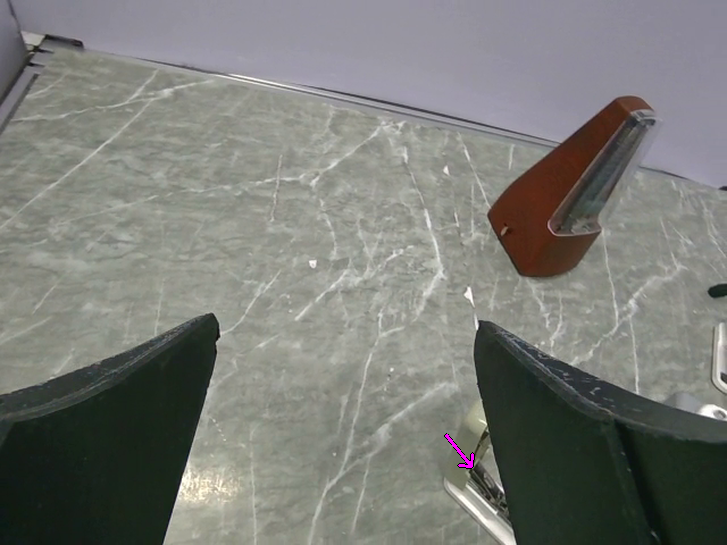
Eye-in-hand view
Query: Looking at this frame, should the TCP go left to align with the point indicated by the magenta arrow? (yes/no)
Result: no
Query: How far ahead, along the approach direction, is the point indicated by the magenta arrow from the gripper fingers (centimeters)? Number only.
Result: 2.8
